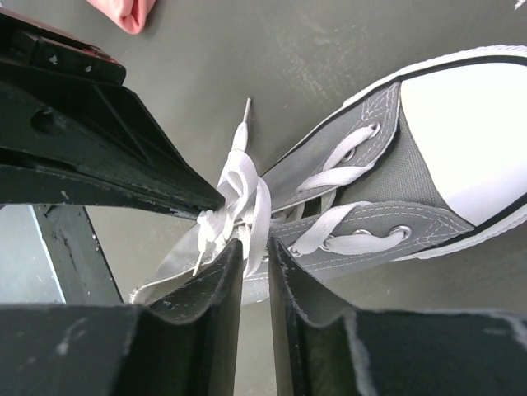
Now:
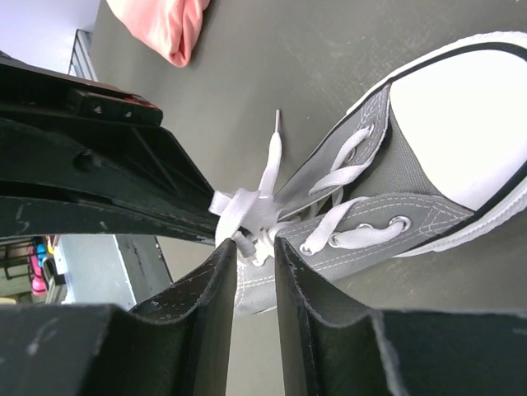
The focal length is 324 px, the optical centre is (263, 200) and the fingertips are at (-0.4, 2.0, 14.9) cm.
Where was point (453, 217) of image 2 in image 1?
[454, 231]
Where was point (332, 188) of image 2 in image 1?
[327, 187]
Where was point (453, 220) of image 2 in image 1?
[452, 234]
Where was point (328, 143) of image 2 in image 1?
[318, 138]
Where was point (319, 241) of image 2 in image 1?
[310, 243]
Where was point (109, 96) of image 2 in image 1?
[65, 44]
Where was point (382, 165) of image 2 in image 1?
[383, 169]
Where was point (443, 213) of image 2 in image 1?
[445, 226]
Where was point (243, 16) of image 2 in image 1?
out of view
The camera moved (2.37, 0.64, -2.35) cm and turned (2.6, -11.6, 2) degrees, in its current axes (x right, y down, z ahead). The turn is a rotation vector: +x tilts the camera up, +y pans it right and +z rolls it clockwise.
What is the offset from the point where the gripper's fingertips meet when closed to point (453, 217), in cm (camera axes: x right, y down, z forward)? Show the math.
Match in image 1: (454, 231)
Lens distortion: small
With the camera's turn undone = (454, 231) rotated by (-2.6, 11.6, -2) degrees = (559, 243)
Disparity in x = 559 - 453 = 106 px
Pixels from centre = 559 - 263 = 296 px
Depth = (focal length · move right - pixels from centre · move ahead) / disparity = (324 · 2.37 - 296 · (-2.35)) / 106 = (767.88 - (-695.6)) / 106 = 1463.48 / 106 = 13.8 cm
Right of the camera = (x - centre x) · depth / focal length = (453 - 263) · 13.8 / 324 = 8.1 cm
Down from the camera = (y - centre y) · depth / focal length = (217 - 200) · 13.8 / 324 = 0.7 cm
Offset = (right, down, depth) - fingertips = (8.1, 0.7, 13.8) - (-0.4, 2.0, 14.9) = (8.5, -1.3, -1.1) cm
Between the fingers? no
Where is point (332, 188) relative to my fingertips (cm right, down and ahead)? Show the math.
Match in image 1: (327, 187)
Lens distortion: small
With the camera's turn undone = (327, 187) rotated by (-2.6, 11.6, -2) degrees = (399, 198)
Disparity in x = 399 - 332 = 67 px
Pixels from centre = 399 - 263 = 136 px
Depth = (focal length · move right - pixels from centre · move ahead) / disparity = (324 · 2.37 - 136 · (-2.35)) / 67 = (767.88 - (-319.6)) / 67 = 1087.48 / 67 = 16.2 cm
Right of the camera = (x - centre x) · depth / focal length = (332 - 263) · 16.2 / 324 = 3.4 cm
Down from the camera = (y - centre y) · depth / focal length = (188 - 200) · 16.2 / 324 = -0.6 cm
Offset = (right, down, depth) - fingertips = (3.4, -0.6, 16.2) - (-0.4, 2.0, 14.9) = (3.8, -2.6, 1.3) cm
Between the fingers? no
